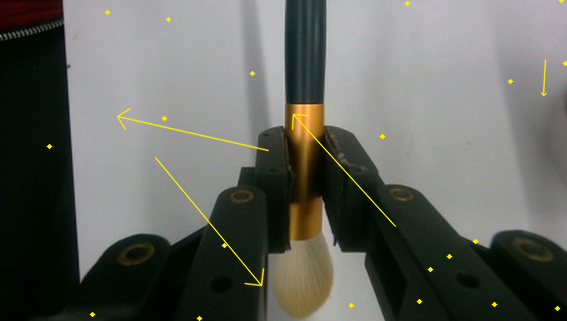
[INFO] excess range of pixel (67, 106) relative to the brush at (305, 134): 9.5 cm
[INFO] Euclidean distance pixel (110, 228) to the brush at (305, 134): 14.2 cm
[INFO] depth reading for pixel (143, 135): 17.4 cm
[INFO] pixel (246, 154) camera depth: 17.0 cm
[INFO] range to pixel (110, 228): 16.8 cm
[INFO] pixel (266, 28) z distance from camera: 18.0 cm
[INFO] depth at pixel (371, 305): 15.6 cm
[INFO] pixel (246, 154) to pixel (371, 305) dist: 10.8 cm
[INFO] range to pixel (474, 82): 17.0 cm
